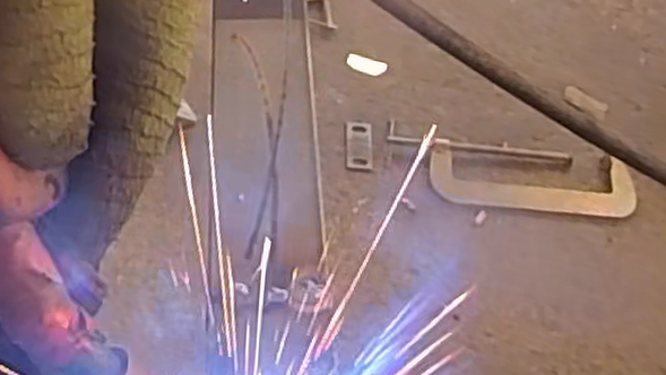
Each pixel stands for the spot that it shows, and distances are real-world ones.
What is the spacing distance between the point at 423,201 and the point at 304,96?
949 mm

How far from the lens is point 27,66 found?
19.7 centimetres

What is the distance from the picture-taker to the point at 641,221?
136.9 centimetres

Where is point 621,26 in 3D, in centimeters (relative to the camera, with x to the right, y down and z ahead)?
(55.8, -32.0, 161.6)

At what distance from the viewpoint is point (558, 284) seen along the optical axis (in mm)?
1275

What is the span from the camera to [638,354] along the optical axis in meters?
1.227

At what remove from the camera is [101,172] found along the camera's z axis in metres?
0.226

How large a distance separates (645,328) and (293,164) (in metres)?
1.042

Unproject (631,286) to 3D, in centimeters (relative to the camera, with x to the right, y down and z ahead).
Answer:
(45.3, 14.6, 130.9)

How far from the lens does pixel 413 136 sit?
139.9cm

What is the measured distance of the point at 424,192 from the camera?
4.351ft

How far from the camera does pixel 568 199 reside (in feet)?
4.436

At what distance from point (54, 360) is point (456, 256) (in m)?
1.105

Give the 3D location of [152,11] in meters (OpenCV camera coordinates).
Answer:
(-0.052, -0.051, 0.225)
